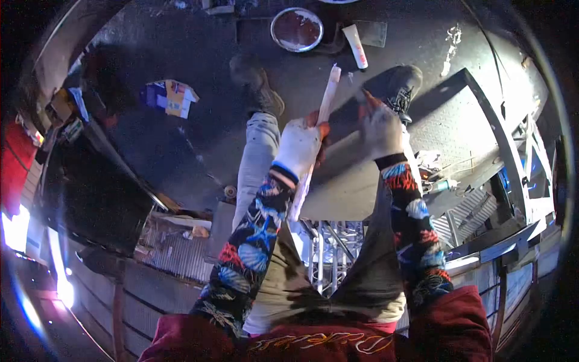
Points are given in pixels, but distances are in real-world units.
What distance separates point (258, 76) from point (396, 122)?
1.688 feet

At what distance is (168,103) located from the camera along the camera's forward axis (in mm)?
691

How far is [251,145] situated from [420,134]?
0.806m

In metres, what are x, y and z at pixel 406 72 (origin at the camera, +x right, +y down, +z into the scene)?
(0.424, -0.386, 0.458)

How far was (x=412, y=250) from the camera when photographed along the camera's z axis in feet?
0.863

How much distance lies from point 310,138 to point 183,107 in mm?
714

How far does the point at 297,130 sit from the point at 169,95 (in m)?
0.711

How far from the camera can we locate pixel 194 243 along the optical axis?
13.230 ft

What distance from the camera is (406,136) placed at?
517 mm

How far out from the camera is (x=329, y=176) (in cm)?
121.1

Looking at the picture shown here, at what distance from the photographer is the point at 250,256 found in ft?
0.949

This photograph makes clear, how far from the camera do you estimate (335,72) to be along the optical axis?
353mm

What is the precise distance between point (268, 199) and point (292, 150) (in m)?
0.092

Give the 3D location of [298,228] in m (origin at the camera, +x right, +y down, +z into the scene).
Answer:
(0.264, 0.928, 3.630)

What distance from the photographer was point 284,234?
43.4 centimetres

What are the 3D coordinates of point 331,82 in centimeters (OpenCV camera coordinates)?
(10.3, -22.1, 35.8)

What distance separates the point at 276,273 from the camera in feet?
1.234
